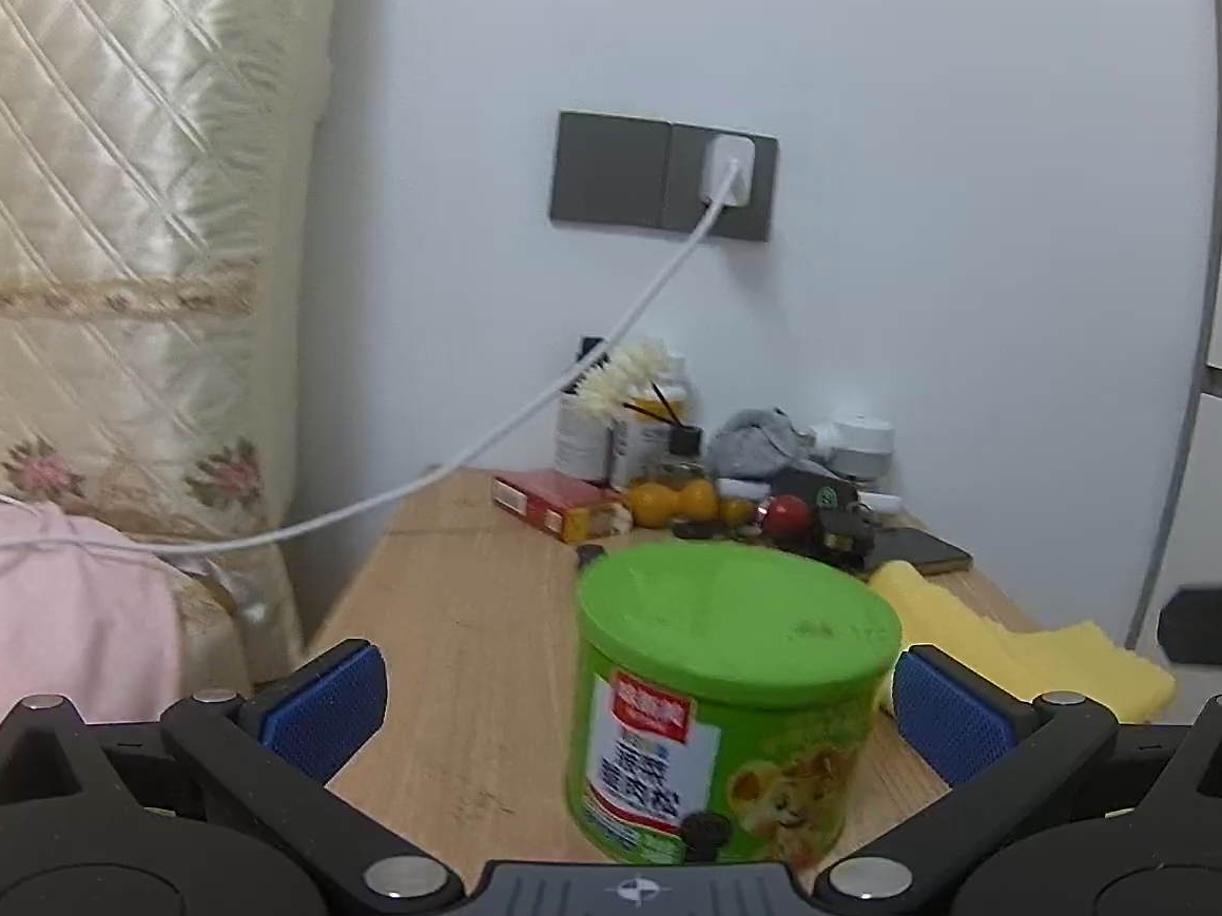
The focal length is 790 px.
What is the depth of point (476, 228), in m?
0.570
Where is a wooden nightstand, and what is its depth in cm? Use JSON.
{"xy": [477, 628], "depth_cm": 35.6}
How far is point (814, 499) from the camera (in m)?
0.536
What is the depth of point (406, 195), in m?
0.559
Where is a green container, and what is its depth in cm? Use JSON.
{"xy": [731, 702], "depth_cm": 19.0}
